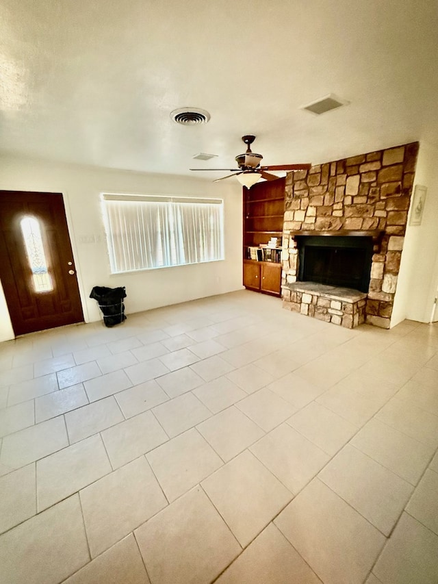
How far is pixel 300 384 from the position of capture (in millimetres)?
2479

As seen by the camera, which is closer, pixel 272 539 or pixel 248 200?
pixel 272 539

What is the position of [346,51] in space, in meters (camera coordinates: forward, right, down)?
(1.44, 0.74, -1.39)

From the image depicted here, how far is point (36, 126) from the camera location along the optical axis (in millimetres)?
2305

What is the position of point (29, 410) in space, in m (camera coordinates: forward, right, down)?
(2.23, -1.70, 1.06)

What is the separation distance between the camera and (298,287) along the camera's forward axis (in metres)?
4.34

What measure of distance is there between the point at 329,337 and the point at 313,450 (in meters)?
1.96

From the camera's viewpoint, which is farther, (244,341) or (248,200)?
(248,200)

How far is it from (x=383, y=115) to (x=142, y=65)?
2111mm

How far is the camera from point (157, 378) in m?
2.64

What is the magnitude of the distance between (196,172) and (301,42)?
331cm

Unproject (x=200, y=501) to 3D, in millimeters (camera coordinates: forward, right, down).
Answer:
(1461, -107, 1231)

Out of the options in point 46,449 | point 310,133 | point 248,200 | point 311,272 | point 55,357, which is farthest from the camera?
point 248,200

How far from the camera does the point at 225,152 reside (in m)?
3.22

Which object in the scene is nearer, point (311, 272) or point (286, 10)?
point (286, 10)

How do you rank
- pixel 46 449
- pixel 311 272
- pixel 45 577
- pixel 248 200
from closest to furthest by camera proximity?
pixel 45 577 < pixel 46 449 < pixel 311 272 < pixel 248 200

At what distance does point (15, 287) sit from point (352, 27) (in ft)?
14.7

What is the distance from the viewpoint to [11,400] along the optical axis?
2361 millimetres

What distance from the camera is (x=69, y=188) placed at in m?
3.78

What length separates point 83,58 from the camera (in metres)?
1.43

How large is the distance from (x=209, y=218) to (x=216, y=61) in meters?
3.88

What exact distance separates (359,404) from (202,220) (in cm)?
426

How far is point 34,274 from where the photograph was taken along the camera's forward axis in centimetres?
371
